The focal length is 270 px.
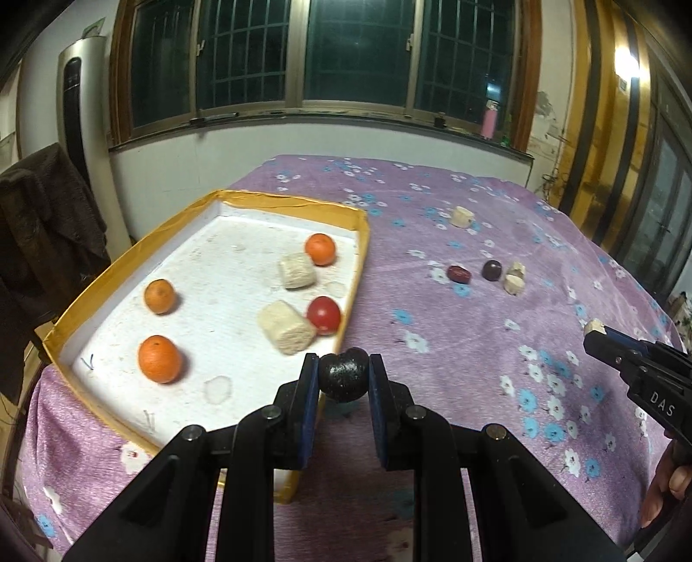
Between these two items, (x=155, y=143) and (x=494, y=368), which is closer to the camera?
(x=494, y=368)

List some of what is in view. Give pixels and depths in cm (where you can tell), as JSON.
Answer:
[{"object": "yellow tray", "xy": [69, 320]}, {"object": "dark fruit", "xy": [343, 375], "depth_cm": 10.7}]

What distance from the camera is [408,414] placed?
0.075 m

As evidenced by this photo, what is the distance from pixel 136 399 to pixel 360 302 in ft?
0.678

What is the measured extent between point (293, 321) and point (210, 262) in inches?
5.72

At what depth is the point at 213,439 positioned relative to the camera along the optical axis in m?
0.067

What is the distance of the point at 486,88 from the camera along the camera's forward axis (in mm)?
1036

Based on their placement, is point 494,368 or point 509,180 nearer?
point 494,368

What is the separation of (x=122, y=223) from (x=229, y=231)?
1705 mm

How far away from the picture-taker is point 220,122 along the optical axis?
1091 millimetres

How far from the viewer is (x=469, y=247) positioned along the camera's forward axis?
34.1cm

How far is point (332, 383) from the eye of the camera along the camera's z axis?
0.107 m

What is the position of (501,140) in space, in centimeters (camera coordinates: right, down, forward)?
(86.3, -83.2, 109.6)

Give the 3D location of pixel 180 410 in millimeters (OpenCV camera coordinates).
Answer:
(-108, 78, 140)

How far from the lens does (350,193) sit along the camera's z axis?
1.506 ft

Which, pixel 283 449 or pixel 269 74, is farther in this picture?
pixel 269 74

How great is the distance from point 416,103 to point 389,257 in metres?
1.288

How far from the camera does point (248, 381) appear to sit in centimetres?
16.9
